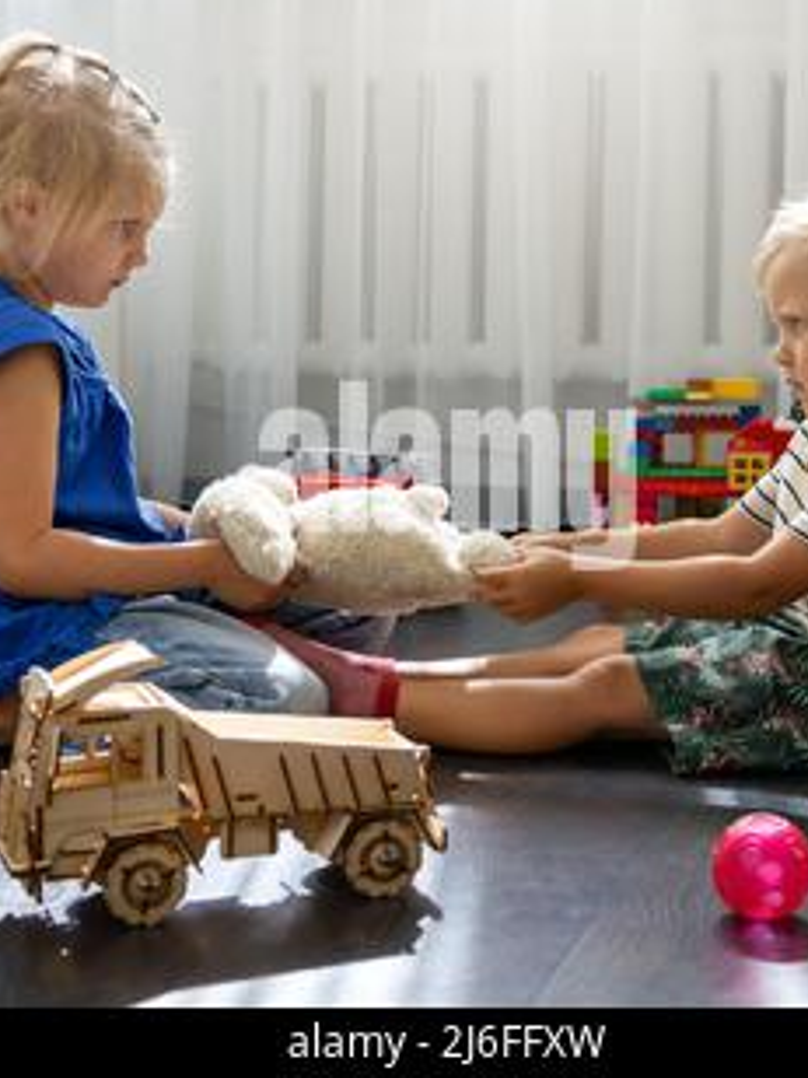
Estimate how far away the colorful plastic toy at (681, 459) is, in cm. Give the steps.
Opposite edges: (594, 442), (788, 442)
Physical size ≈ 25.3 cm
Apparent size = 788 − 594 = 194 px
Focal length ≈ 1840 px
Depth = focal length × physical size / apparent size = 1840 × 25.3 / 194 = 240.0 cm
